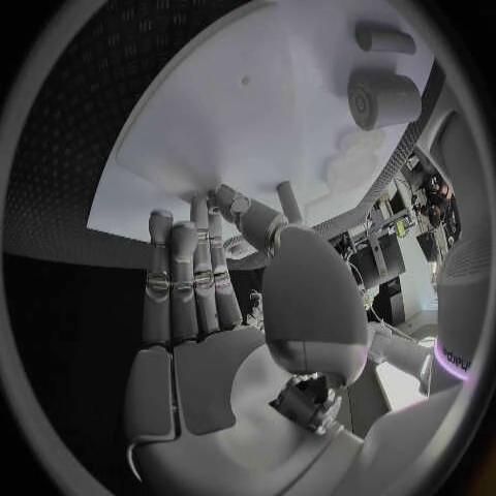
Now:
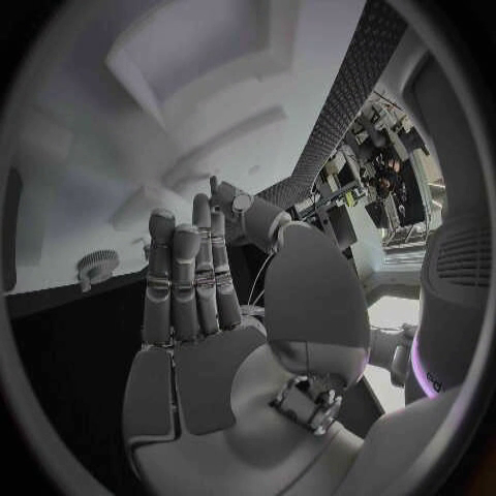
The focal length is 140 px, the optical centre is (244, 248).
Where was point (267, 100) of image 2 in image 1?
[355, 180]
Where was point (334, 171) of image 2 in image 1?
[386, 198]
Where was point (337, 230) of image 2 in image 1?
[387, 258]
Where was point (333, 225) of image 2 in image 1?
[383, 253]
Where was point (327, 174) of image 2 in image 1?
[379, 201]
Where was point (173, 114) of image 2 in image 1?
[328, 184]
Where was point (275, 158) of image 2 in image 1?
[350, 200]
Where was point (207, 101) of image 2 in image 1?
[338, 182]
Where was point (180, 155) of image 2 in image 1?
[319, 197]
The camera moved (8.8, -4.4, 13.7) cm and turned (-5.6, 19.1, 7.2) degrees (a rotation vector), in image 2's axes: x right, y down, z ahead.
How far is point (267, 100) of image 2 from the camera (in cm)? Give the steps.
Same point in image 1: (355, 180)
Lens distortion: too large to triangulate
Depth ≈ 7.7 cm
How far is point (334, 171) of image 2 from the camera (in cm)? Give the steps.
Same point in image 1: (386, 198)
Lens distortion: too large to triangulate
Depth ≈ 114.9 cm
